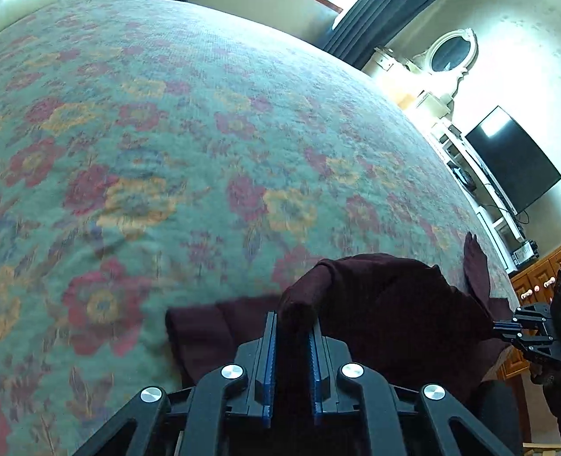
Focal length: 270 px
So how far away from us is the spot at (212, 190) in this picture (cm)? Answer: roughly 26.8 cm
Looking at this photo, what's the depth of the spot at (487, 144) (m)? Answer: roughly 1.529 m
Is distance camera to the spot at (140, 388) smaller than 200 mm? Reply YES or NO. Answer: YES
